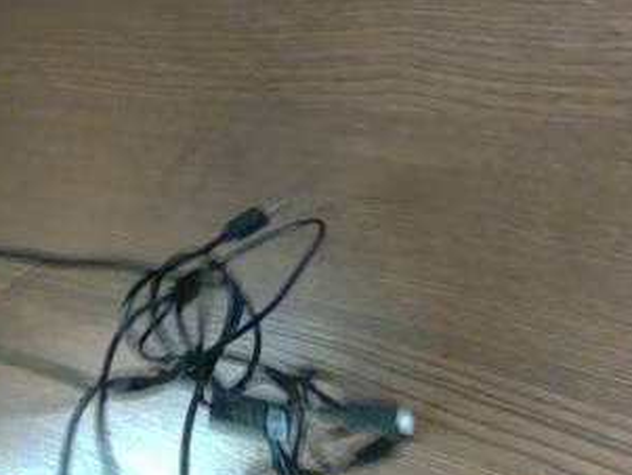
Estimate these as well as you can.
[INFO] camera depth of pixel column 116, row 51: 50.3 centimeters.
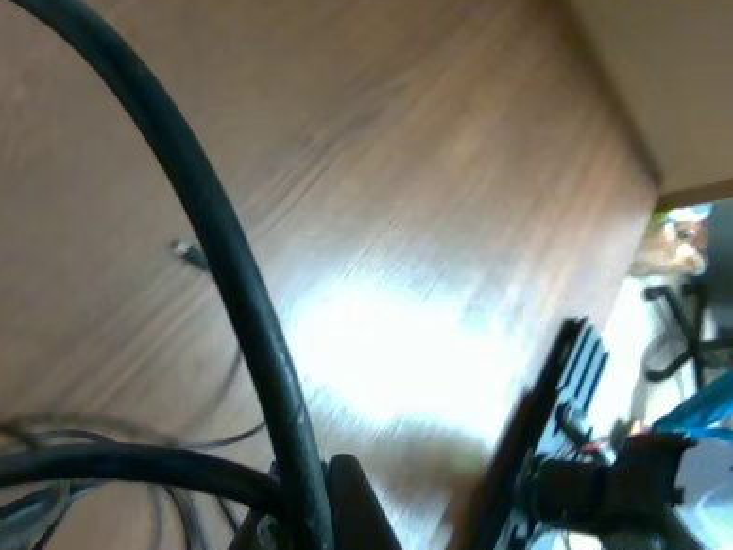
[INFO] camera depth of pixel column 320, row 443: 45.4 centimeters.
